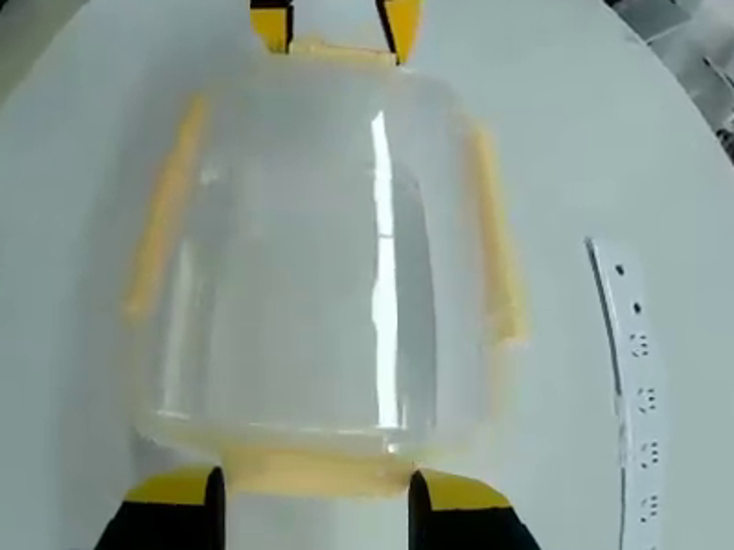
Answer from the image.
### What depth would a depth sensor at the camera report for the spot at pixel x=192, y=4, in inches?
14.0 inches

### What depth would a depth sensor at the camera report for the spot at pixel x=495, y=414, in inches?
8.2 inches

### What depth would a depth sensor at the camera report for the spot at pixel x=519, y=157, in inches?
12.2 inches

